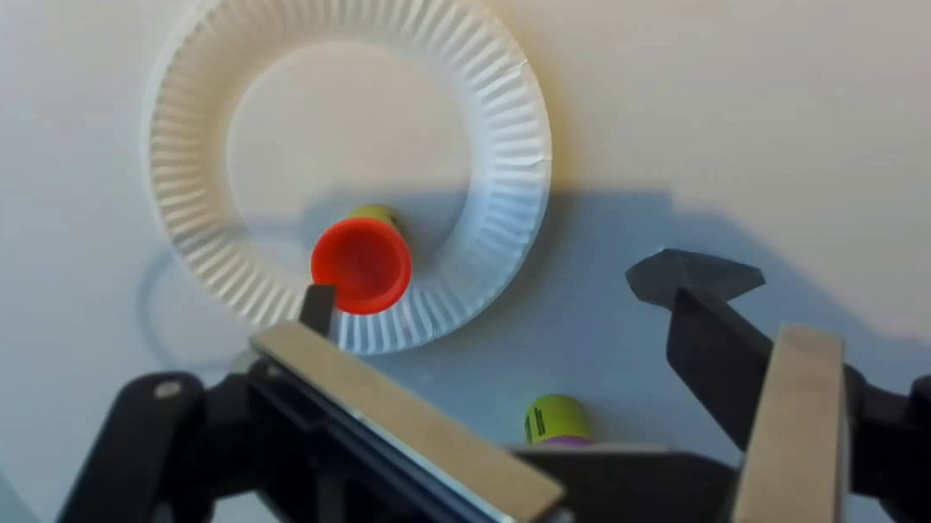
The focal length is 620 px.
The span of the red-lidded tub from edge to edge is 5.1 cm.
